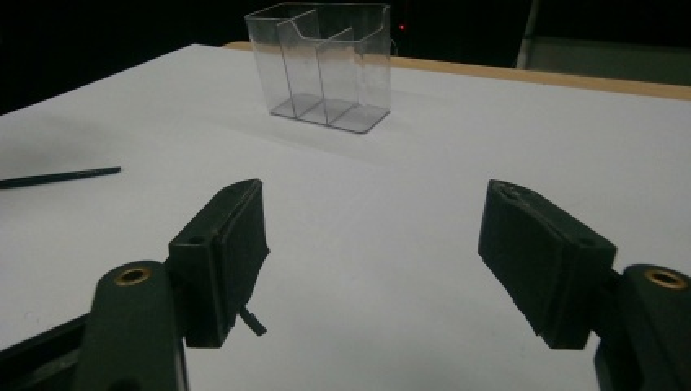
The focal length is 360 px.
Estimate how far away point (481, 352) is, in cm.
16.6
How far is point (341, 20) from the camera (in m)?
0.346
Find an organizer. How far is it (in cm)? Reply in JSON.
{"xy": [320, 43], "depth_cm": 30.2}
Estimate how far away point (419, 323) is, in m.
0.181
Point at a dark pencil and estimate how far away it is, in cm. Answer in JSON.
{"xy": [26, 181], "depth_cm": 32.5}
